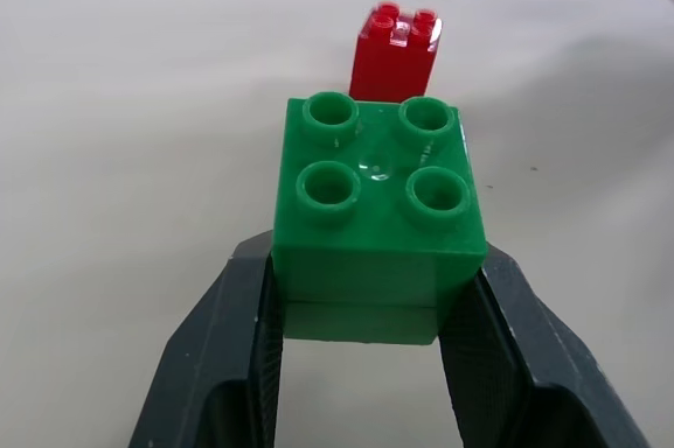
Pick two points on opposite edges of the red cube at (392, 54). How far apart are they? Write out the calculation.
Real size ≈ 3.1 cm
Edge pixels: (356, 47), (432, 63)
Size in pixels = √((432 - 356)² + (63 - 47)²) = 78 px
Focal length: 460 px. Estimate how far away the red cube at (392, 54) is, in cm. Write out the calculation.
Depth = focal length × real size / size in pixels = 460 × 3.1 / 78 = 18.3 cm
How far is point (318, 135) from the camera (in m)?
0.08
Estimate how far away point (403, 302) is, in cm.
8.1
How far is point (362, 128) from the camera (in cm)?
8.6
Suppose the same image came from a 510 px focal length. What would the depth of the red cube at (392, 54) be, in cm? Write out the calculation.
Depth = focal length × real size / size in pixels = 510 × 3.1 / 78 = 20.3 cm
